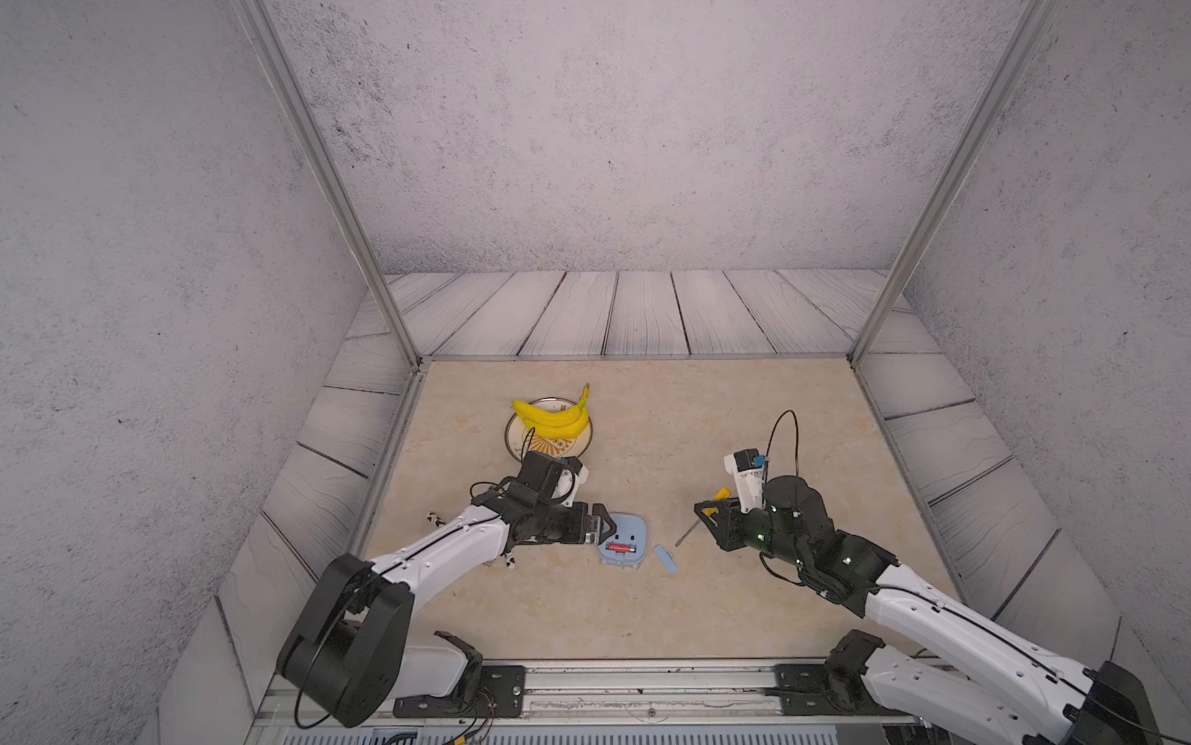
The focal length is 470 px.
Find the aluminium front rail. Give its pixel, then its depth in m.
(747, 696), 0.750 m
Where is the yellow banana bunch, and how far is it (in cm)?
(562, 424), 104.1 cm
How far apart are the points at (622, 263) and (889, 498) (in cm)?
76.0
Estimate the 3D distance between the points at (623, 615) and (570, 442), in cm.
38.0
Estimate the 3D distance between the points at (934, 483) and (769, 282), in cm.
56.1
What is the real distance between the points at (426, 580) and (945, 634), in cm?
53.6
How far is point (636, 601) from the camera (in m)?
0.84
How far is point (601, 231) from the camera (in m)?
1.01
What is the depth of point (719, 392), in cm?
116.7
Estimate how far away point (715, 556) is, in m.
0.89
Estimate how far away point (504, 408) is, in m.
1.13
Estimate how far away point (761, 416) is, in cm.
111.7
